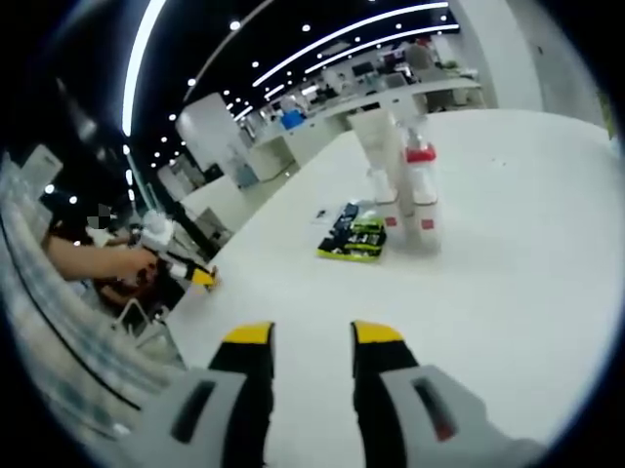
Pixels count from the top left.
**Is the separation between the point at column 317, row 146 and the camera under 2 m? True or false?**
false

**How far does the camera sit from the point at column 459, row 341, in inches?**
approx. 5.6 in

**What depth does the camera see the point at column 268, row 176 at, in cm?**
approx. 363.6 cm

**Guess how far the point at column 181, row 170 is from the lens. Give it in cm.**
approx. 415.0 cm

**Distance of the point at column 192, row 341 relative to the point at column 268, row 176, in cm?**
approx. 359.8 cm

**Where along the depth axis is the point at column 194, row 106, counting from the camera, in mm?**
approx. 3228 mm

